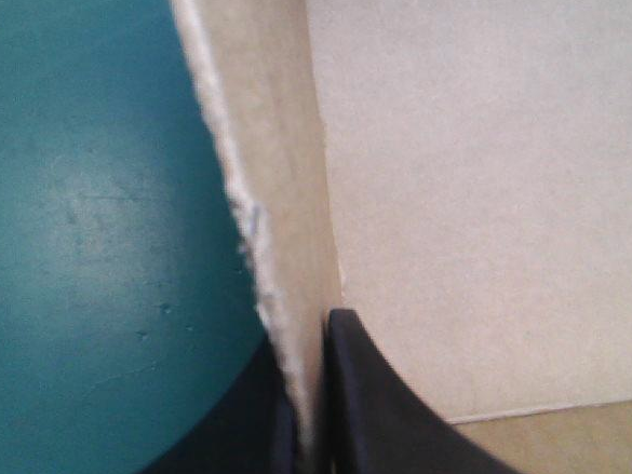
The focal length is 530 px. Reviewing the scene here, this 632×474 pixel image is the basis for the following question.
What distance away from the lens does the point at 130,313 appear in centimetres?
19.1

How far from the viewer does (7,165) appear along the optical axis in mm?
176

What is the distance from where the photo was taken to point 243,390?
0.279 ft

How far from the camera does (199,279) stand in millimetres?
186

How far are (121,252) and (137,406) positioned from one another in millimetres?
61

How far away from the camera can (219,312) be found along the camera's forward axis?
0.624 ft

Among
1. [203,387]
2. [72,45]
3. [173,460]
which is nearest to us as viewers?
[173,460]

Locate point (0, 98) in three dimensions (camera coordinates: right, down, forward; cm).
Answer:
(-10.1, -4.4, 17.0)

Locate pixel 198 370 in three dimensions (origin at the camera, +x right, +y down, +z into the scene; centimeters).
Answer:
(-4.3, 4.9, 19.8)

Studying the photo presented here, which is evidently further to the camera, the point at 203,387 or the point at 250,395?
the point at 203,387

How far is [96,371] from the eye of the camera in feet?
0.652

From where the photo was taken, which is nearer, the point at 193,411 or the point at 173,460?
the point at 173,460

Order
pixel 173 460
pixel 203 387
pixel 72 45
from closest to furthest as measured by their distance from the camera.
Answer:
pixel 173 460 < pixel 72 45 < pixel 203 387

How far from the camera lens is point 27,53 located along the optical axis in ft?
0.542

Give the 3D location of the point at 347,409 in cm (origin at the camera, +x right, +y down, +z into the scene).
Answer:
(0.5, 2.6, 8.1)

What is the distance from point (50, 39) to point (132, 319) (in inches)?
3.79

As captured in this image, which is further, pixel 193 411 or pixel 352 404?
pixel 193 411

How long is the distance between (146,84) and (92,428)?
0.427ft

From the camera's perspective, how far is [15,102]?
17.0cm

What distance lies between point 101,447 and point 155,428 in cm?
2.3

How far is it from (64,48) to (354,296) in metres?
0.123

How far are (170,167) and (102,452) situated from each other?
4.56 inches

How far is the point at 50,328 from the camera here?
7.63 inches
